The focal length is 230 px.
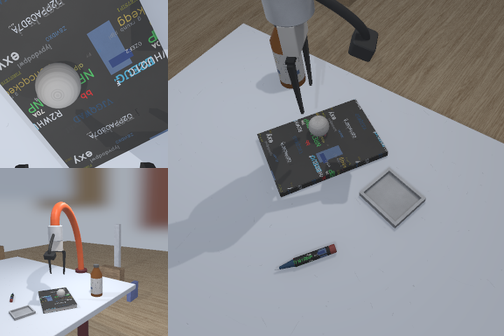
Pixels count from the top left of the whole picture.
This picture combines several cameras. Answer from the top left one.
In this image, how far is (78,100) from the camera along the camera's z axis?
25.1 centimetres

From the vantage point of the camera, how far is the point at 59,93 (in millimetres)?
198

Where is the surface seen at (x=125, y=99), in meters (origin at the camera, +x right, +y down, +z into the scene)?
(0.044, 0.016, 0.254)

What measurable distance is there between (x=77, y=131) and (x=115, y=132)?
0.04 m

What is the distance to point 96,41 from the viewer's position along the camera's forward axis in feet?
0.74

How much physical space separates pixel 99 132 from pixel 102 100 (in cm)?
4.1

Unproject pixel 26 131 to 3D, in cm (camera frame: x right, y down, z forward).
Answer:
(-6.9, 5.7, 27.9)

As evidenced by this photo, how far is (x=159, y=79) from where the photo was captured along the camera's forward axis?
0.25 meters

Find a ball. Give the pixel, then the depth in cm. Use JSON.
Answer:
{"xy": [57, 85], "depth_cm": 19.7}

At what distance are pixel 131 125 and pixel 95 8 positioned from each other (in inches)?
5.31

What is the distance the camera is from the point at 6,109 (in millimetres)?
266

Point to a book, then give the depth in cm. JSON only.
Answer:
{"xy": [103, 60], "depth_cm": 23.5}

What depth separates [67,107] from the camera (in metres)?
0.25

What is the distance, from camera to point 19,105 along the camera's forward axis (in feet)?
0.81

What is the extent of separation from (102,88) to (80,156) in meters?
0.09

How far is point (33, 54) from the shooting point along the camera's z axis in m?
0.23
